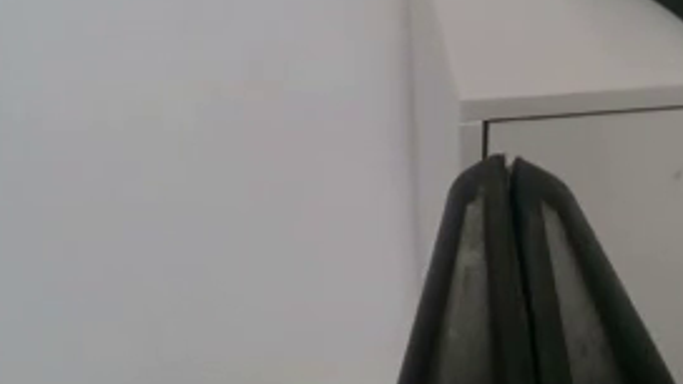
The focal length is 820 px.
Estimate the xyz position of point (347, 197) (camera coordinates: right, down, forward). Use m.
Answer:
(0.006, 0.004, 0.663)

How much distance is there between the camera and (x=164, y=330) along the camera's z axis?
745mm

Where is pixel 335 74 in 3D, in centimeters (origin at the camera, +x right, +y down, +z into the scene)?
(-0.3, -8.5, 60.0)

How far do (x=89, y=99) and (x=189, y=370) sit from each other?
28.9 cm

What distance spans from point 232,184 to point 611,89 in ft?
1.334

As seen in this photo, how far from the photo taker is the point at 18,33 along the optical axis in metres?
0.580

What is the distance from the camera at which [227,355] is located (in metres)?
0.768

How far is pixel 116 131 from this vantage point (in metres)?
0.626

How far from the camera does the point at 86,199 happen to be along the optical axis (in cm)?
66.1

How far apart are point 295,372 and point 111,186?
25.6 centimetres

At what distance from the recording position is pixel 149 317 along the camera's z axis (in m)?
0.736

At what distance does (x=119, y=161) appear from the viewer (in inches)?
25.27

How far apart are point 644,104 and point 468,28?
0.263ft

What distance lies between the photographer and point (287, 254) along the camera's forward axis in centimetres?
69.7

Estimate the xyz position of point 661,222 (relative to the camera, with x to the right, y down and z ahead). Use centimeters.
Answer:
(13.6, 1.3, 33.4)

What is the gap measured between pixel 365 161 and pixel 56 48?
0.232 metres

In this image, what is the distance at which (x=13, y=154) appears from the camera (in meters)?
0.634

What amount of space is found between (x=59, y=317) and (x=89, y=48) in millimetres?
261
